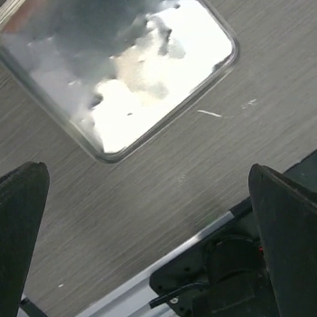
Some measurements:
Figure out whether the silver lid @ [109, 34] lies left or right of the hand.
Answer:
Left.
Estimate how far from the lens the silver lid @ [109, 34] is. Give it in m.
Answer:
0.338 m.
